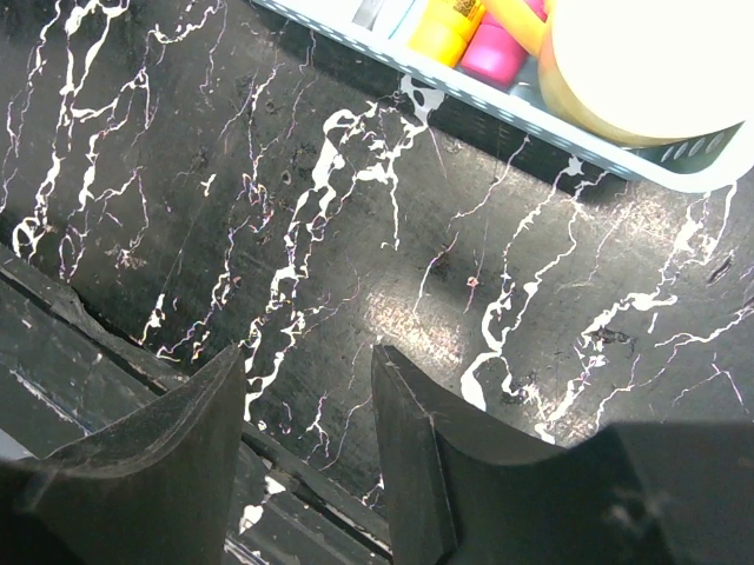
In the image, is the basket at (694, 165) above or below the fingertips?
Above

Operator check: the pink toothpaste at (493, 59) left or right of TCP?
right

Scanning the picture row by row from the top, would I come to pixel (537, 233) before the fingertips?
Yep

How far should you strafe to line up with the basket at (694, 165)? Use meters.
0.156 to the right

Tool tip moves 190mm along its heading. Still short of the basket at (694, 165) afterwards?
Nope

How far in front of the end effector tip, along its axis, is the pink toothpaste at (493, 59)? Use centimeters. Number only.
16.9

